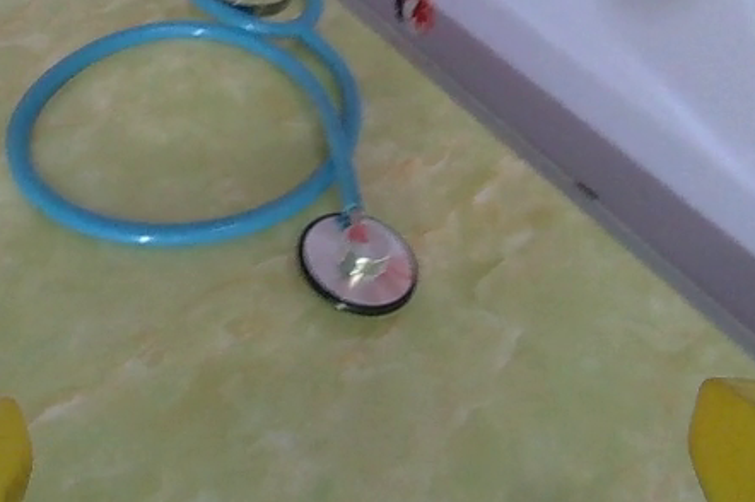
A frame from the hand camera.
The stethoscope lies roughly 0.144 m from the fingertips.
